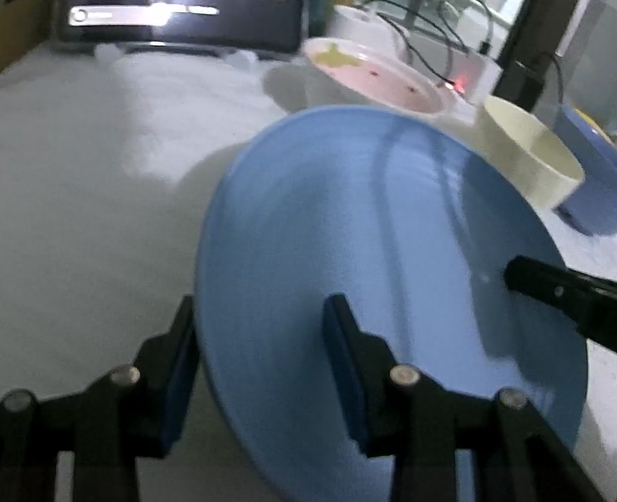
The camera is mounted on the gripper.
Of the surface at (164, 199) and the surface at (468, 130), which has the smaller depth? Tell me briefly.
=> The surface at (164, 199), by the look of it.
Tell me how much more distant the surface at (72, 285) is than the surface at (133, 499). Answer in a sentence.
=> The surface at (72, 285) is 9.2 centimetres farther back.
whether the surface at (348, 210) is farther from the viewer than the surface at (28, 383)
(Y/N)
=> Y.
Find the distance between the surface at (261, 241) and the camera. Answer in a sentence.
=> The camera is 13.5 centimetres from the surface at (261, 241).
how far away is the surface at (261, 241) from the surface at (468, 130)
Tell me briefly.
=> 34.3 centimetres
